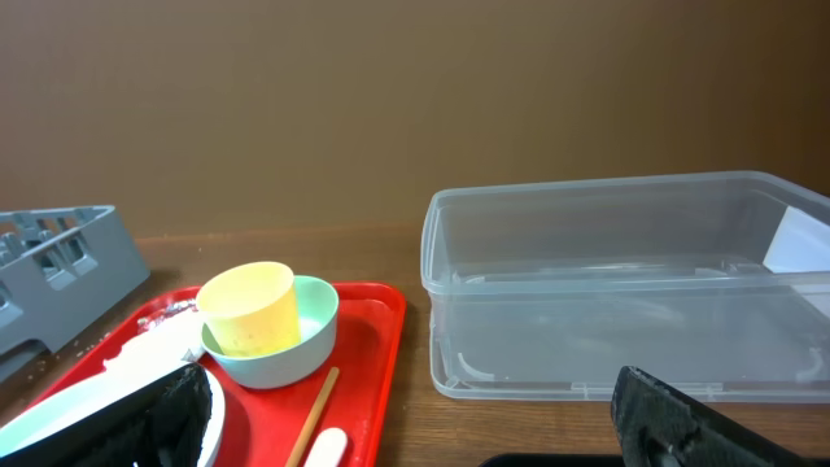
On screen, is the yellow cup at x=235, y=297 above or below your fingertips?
above
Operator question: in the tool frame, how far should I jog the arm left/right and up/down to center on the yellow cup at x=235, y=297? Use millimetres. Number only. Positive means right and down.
-143, 117
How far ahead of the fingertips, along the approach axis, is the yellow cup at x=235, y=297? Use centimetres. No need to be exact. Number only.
21
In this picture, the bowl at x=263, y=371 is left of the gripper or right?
left
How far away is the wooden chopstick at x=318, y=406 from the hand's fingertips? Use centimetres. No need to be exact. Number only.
26
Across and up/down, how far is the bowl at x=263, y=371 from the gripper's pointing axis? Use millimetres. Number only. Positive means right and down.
-115, 162
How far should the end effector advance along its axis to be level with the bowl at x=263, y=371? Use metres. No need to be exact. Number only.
0.18
